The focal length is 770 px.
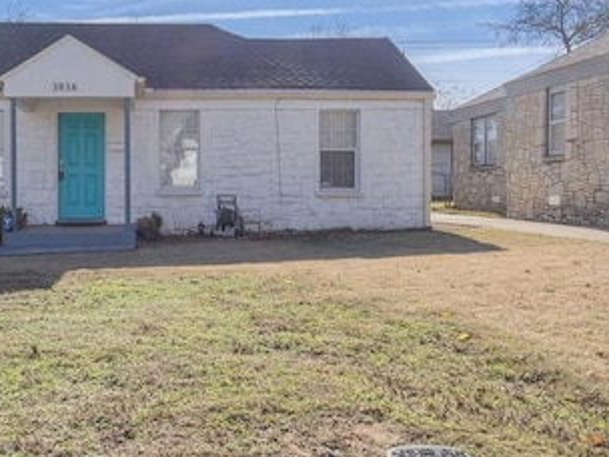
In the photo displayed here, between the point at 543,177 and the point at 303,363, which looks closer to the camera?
the point at 303,363

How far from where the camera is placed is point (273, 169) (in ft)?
48.7

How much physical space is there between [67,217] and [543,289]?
356 inches

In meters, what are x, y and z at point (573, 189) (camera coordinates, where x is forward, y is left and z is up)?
(18.44, -5.84, 0.85)

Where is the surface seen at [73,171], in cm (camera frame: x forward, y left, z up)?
(1391, 429, 107)

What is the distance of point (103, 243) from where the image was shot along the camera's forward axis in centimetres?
1218

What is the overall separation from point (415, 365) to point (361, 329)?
0.96m

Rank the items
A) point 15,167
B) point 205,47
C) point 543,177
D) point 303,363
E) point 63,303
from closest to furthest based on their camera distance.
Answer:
point 303,363 < point 63,303 < point 15,167 < point 205,47 < point 543,177

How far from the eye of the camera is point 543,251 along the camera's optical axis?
1162cm

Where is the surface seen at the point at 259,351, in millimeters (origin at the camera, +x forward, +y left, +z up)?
(5018, 298, -802)

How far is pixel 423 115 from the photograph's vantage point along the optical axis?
612 inches

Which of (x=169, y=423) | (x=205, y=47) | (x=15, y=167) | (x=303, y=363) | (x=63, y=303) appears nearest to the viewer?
(x=169, y=423)

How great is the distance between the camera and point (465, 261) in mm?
10365

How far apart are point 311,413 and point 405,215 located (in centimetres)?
1196

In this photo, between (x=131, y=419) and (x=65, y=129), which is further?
(x=65, y=129)

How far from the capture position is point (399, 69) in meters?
16.0

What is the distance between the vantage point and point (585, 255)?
1094 centimetres

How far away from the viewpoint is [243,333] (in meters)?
5.54

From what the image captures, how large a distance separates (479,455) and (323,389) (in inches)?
37.9

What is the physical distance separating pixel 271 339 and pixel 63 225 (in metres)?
9.31

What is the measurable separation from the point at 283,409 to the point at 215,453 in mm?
636

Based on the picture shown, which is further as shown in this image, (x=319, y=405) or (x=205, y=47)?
(x=205, y=47)

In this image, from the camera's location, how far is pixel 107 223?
13.9 m
